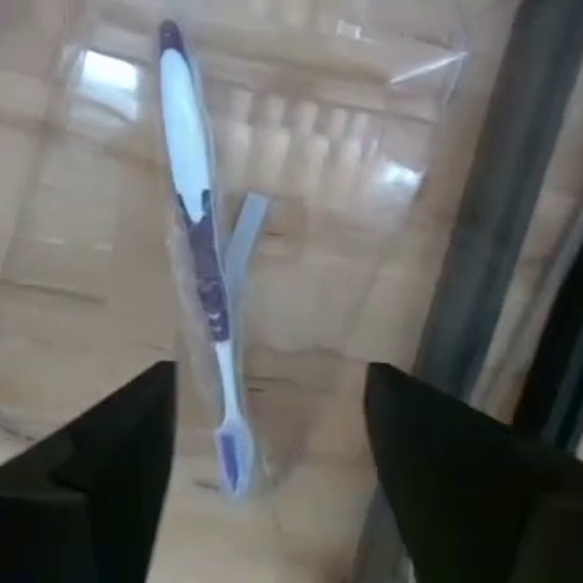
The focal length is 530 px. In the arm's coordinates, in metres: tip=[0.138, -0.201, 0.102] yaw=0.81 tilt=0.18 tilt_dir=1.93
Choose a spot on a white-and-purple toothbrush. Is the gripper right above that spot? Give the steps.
White-and-purple toothbrush: at (196, 243)
Spot straight below the gripper: (228, 287)
Gap right in the picture ≈ -0.013 m
Gap up in the picture ≈ 0.018 m
Picture right, in the arm's axes = (cos(yaw), sin(yaw)) = (cos(0.81), sin(0.81)) = (0.689, 0.724)
Picture up, in the arm's axes = (-sin(yaw), cos(yaw)) = (-0.724, 0.689)
Move = gap right · picture right + gap up · picture up = -0.013 · (0.689, 0.724) + 0.018 · (-0.724, 0.689) = (-0.022, 0.003) m
New position = tip + move = (0.138, -0.201) + (-0.022, 0.003) = (0.116, -0.198) m
Length of the move = √((-0.022)² + 0.003²) = 0.022 m
Lined up (within 0.02 m)? 0.022 ≥ 0.02, so no
